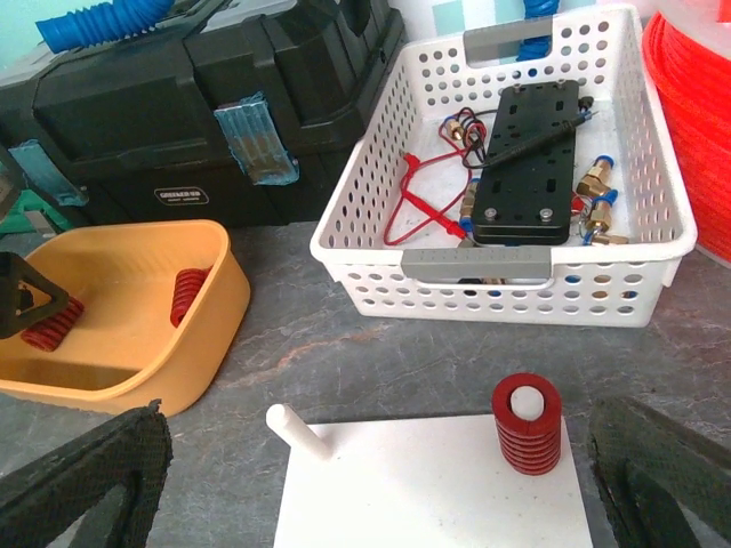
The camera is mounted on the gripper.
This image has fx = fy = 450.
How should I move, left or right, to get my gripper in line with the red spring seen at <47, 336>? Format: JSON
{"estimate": "left"}

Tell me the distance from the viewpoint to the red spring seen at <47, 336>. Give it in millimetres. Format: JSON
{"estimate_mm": 406}

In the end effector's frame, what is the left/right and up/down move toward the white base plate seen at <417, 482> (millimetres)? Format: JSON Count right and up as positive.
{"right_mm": 27, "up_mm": -134}

